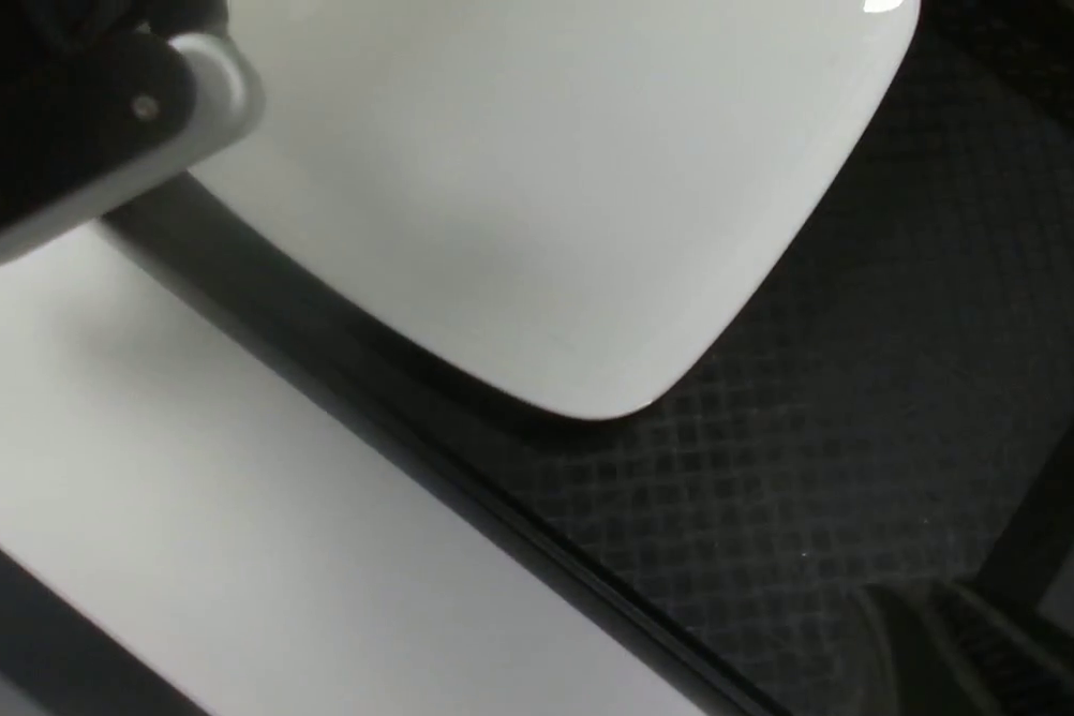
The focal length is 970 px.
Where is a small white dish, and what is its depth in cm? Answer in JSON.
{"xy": [540, 167], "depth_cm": 36.8}
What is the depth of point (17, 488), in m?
0.334
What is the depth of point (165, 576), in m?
0.333
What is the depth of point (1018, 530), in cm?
35.8
